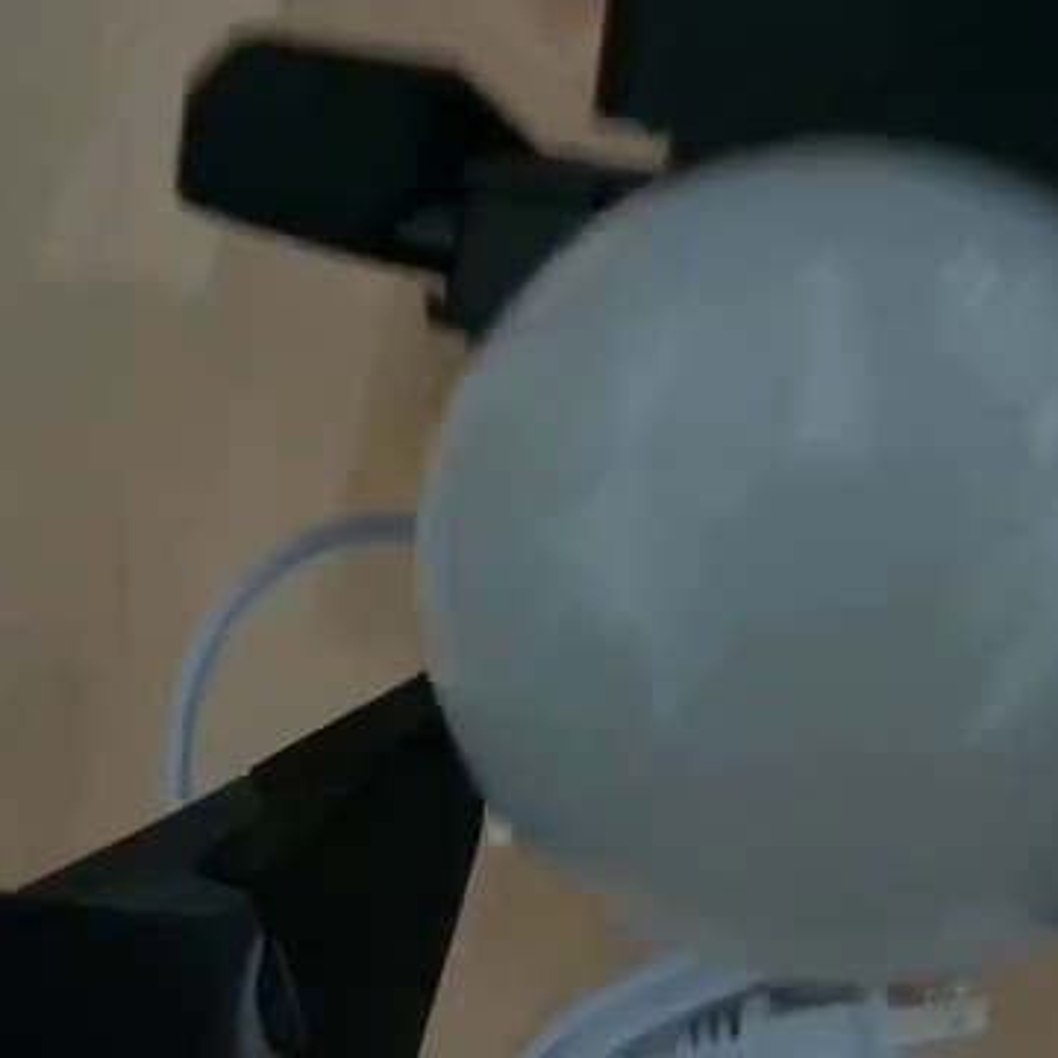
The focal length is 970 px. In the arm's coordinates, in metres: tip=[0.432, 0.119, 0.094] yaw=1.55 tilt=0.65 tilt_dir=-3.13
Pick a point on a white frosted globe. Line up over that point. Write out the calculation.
White frosted globe: at (839, 524)
Spot straight below the gripper: (756, 702)
Offset right in the image ≈ 0.002 m
Offset up in the image ≈ 0.005 m
Image right, in the arm's axes = (cos(yaw), sin(yaw)) = (cos(1.55), sin(1.55)) = (0.021, 1.000)
Image up, in the arm's axes = (-sin(yaw), cos(yaw)) = (-1.000, 0.021)
Move = offset right * image right + offset up * image up = 0.002 * (0.021, 1.000) + 0.005 * (-1.000, 0.021) = (-0.005, 0.002) m
Target = tip + move = (0.432, 0.119) + (-0.005, 0.002) = (0.427, 0.121) m
Distance to move = sqrt((-0.005)^2 + 0.002^2) = 0.005 m
Lined up before moving (within 0.02 m)? 0.005 < 0.02, so yes
